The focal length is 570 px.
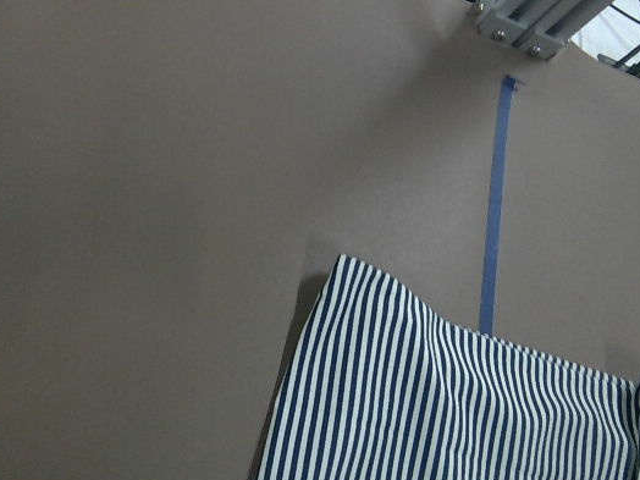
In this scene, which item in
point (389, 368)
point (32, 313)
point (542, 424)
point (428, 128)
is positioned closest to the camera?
point (32, 313)

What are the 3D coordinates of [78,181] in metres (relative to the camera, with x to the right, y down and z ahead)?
(-0.132, -0.032, 0.307)

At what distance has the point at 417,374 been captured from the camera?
33.0 cm

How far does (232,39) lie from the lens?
1.205 feet

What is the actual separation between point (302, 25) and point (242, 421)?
26.2cm

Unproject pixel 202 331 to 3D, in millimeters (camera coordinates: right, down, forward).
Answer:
(-64, 50, 305)

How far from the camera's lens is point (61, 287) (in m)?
0.287

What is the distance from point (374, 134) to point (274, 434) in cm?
20.0

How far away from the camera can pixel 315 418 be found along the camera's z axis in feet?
1.013

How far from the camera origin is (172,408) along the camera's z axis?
0.288 meters

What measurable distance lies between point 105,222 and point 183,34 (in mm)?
135

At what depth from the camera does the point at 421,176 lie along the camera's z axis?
1.259ft

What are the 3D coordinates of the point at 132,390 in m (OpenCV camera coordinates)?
(-0.095, 0.076, 0.284)

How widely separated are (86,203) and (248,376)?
12.9cm

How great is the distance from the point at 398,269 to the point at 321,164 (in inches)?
3.23

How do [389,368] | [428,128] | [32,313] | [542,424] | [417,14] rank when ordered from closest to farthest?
[32,313], [389,368], [542,424], [428,128], [417,14]

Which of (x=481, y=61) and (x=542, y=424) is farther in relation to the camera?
(x=481, y=61)

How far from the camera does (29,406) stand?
0.875 feet

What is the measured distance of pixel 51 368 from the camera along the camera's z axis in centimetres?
27.5

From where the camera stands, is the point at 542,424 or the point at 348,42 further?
the point at 348,42

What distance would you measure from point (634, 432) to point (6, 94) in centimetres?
43.2

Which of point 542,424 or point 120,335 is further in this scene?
point 542,424

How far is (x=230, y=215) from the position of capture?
1.083ft
